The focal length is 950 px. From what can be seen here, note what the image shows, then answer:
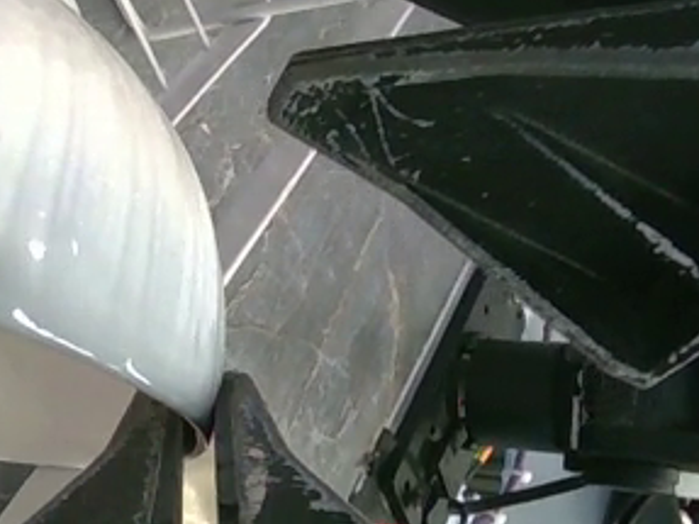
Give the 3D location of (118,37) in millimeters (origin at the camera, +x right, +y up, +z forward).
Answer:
(-83, 81, 334)

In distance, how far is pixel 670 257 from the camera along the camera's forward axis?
0.159 metres

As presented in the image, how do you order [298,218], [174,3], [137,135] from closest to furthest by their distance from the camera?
[137,135] < [174,3] < [298,218]

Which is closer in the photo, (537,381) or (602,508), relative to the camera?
(537,381)

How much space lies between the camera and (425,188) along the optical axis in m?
0.164

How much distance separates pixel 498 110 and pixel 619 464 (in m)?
0.391

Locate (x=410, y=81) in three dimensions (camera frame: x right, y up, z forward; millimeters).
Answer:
(9, 28, 149)

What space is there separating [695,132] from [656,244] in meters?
0.020

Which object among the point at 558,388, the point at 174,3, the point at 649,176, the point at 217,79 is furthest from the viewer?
the point at 558,388

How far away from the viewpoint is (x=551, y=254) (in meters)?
0.169

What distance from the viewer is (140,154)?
0.367 feet

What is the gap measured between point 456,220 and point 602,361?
0.114 ft

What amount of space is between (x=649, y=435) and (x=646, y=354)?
1.112ft

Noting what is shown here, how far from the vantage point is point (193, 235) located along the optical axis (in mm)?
121

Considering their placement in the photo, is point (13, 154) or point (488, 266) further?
point (488, 266)

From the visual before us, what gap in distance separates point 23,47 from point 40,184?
0.058 feet

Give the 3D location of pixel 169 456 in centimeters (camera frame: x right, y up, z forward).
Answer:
(-2.1, -2.2, 10.7)

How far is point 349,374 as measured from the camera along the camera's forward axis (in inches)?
18.80

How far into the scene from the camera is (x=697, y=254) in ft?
0.518

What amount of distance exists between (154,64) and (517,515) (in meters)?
0.440

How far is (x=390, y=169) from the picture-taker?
16.2cm

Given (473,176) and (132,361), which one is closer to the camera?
(132,361)

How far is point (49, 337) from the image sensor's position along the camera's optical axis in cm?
9.1
